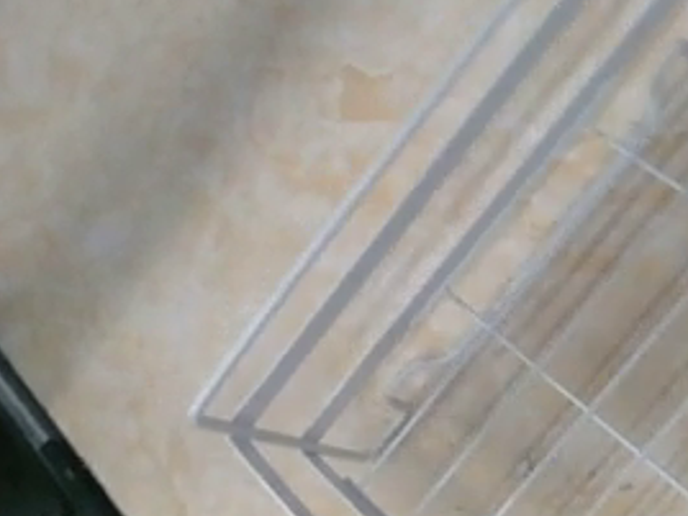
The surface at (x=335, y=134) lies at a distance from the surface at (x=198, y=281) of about 10.4 centimetres.
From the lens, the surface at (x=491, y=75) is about 48.0 centimetres away.
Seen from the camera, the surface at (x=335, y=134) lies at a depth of 51.5 centimetres.
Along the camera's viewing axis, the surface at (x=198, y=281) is 53.3 centimetres out.
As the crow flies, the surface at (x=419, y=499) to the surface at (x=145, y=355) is 18.0 centimetres.
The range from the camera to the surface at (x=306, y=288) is 49.8 centimetres.
